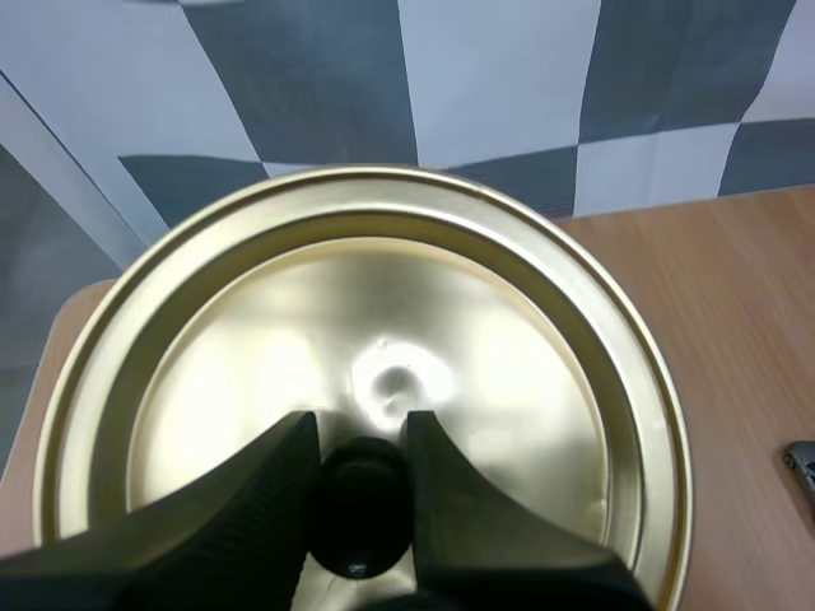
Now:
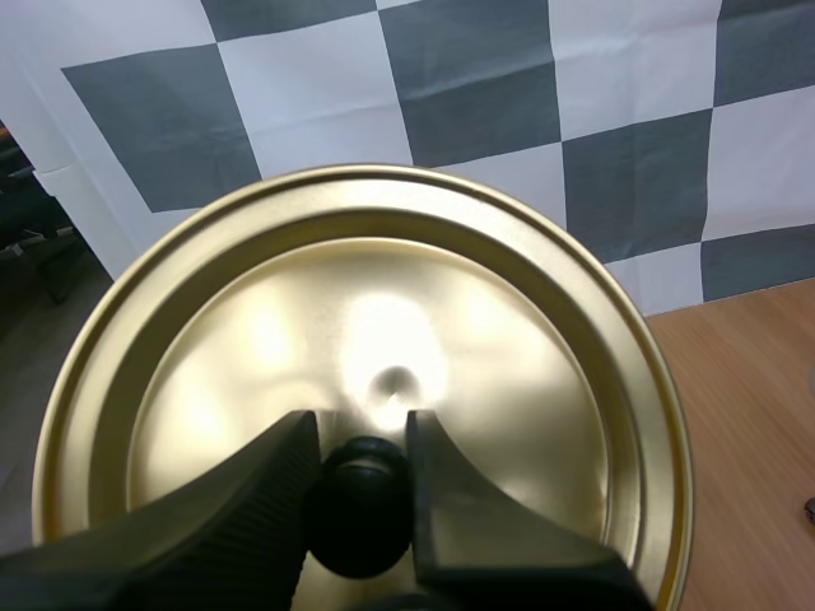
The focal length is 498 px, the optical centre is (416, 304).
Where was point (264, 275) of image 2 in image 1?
moved
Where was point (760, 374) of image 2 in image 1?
[766, 294]
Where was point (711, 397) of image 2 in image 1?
[708, 316]
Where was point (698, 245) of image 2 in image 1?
[735, 126]
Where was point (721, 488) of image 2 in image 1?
[701, 421]
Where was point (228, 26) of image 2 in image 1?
out of view
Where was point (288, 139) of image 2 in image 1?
out of view
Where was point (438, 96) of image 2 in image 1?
out of view
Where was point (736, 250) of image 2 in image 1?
[777, 137]
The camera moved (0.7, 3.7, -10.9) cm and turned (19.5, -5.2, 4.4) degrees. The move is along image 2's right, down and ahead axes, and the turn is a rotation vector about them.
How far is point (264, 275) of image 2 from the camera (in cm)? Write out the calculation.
Same point in image 1: it moved, so can't triangulate
Depth ≈ 15.5 cm
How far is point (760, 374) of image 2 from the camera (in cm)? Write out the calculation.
Same point in image 1: (766, 294)
Lens distortion: small
With the camera's turn undone = (766, 294) rotated by (-19.5, 5.2, -4.4) degrees = (862, 442)
Parallax in x = 862 - 760 = 102 px
Pixels from centre = 862 - 416 = 446 px
Depth = (focal length × move right - pixels from centre × move ahead) / parallax = (498 × 0.7 - 446 × (-10.9)) / 102 = (348.6 - (-4861.4)) / 102 = 5210 / 102 = 51.1 cm
